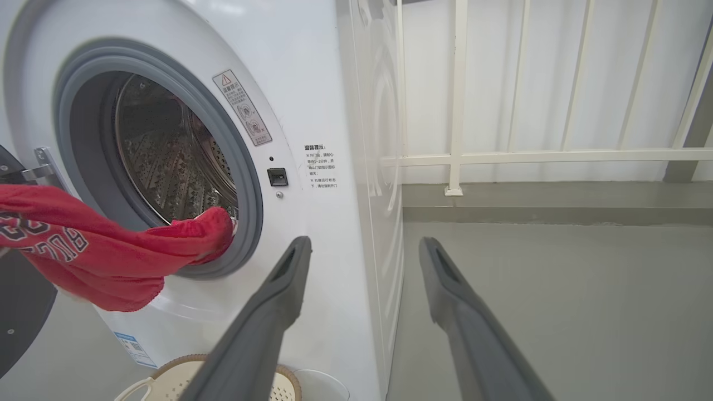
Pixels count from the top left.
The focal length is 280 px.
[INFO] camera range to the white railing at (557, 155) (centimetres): 105.3
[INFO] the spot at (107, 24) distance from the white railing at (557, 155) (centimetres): 131.8
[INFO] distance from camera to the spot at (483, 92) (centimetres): 109.0
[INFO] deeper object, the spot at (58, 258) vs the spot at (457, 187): spot at (457, 187)
